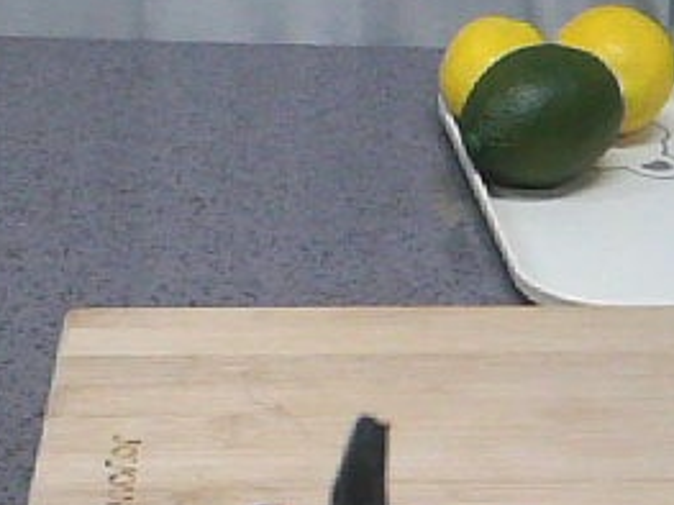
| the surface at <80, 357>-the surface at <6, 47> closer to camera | The surface at <80, 357> |
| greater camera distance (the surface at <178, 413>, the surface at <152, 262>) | The surface at <152, 262> |
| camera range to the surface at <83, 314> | 0.460 meters |
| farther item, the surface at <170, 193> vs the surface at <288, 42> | The surface at <288, 42> |
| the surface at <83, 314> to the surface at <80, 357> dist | 0.031 meters |
